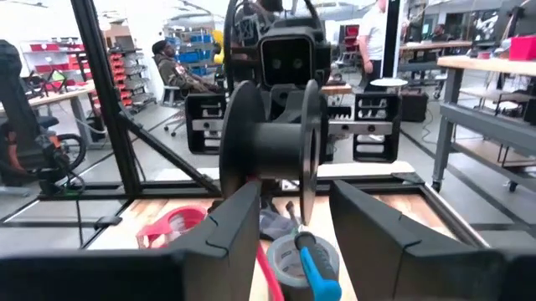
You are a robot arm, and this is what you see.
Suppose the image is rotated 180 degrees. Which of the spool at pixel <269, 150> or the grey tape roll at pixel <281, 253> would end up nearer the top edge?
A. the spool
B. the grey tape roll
B
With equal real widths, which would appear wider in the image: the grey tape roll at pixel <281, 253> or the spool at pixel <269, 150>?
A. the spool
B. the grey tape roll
A
